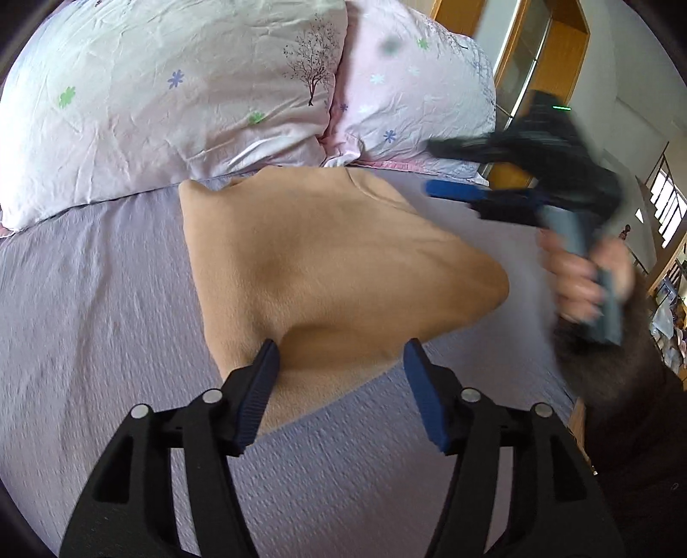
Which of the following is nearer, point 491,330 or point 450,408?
point 450,408

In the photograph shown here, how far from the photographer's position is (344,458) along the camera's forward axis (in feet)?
0.396

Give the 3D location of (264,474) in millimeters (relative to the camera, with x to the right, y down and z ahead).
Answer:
(-39, 98, 104)

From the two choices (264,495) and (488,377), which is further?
(488,377)

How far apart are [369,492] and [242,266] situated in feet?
0.466

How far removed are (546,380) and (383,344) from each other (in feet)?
0.662

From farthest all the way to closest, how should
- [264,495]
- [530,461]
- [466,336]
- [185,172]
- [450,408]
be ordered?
1. [185,172]
2. [466,336]
3. [264,495]
4. [450,408]
5. [530,461]

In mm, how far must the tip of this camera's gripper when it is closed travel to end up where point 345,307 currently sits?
24

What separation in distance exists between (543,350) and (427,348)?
0.160 m

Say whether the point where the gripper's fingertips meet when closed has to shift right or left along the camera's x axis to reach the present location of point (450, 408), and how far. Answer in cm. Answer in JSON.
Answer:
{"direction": "right", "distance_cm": 3.5}

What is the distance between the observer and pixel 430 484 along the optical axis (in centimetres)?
11.6

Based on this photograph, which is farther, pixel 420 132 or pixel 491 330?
pixel 420 132

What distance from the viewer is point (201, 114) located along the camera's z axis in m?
0.217

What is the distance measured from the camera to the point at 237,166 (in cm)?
29.8

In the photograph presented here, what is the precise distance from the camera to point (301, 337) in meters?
0.126

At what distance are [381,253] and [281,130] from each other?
0.236 m

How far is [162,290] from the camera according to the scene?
16.4cm

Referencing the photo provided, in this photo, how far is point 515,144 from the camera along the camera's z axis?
0.130 meters

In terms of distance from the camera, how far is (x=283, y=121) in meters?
0.295

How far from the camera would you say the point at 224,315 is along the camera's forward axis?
4.65 inches

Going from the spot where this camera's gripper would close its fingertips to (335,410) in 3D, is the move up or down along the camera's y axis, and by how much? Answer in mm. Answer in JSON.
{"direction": "down", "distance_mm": 41}

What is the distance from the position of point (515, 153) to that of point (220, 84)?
29.4cm

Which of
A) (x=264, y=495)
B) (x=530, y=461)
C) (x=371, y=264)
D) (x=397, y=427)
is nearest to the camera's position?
(x=530, y=461)

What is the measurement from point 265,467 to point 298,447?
0.071 feet

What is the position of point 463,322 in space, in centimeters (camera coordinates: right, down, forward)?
(8.4, 2.9, 16.7)

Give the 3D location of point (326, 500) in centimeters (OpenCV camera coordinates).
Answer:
(-0.8, 11.3, 10.1)

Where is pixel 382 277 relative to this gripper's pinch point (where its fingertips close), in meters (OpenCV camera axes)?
(0.026, -0.037, 0.033)
